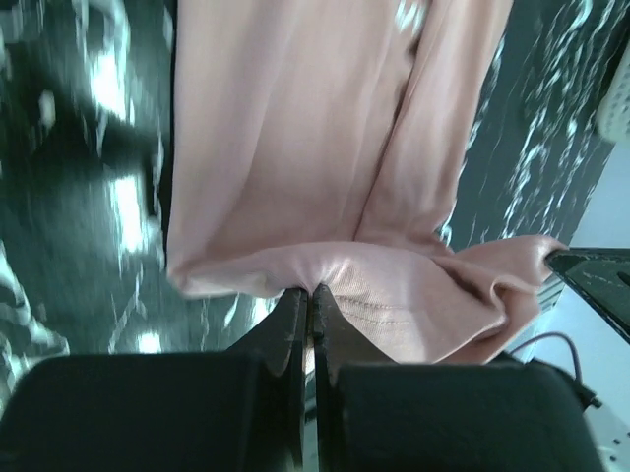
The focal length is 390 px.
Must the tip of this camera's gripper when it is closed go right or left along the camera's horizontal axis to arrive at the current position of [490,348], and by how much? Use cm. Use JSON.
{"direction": "right", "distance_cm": 9.6}

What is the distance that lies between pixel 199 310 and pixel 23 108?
5.47 inches

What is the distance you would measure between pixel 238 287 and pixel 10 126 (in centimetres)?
11.3

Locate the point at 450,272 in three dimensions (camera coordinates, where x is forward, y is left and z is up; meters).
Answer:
(0.217, -0.076, -0.019)

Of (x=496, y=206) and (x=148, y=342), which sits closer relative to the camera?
(x=148, y=342)

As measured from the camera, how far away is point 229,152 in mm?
199

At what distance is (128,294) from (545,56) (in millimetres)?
399

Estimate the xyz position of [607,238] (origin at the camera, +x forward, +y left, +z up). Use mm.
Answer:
(652, -501, 2)

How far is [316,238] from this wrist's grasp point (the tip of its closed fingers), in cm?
11.2

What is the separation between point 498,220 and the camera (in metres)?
0.44

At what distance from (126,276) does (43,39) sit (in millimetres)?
112

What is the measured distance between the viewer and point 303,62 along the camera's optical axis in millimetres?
198

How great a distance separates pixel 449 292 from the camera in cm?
20.5

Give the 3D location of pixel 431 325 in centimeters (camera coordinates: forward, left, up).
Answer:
(19.1, -5.8, -4.3)

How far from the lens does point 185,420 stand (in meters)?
0.03

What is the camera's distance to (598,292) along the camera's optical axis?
0.22 m

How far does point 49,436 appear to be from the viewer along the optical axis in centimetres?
3.0

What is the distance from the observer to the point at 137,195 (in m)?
0.19

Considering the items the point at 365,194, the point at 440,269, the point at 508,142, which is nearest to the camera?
the point at 440,269

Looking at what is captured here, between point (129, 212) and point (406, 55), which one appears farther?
point (406, 55)

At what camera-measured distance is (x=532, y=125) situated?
0.39m

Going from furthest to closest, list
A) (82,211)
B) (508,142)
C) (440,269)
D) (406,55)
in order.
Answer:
(508,142), (406,55), (440,269), (82,211)

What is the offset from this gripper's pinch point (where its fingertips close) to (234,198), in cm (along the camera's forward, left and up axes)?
(6.2, 4.3, 4.2)

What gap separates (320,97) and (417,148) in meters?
0.10

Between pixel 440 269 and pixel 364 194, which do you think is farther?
pixel 364 194

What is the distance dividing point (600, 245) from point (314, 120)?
0.67 m

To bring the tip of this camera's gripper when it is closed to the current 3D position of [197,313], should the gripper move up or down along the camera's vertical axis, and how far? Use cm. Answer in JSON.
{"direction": "down", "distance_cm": 2.7}
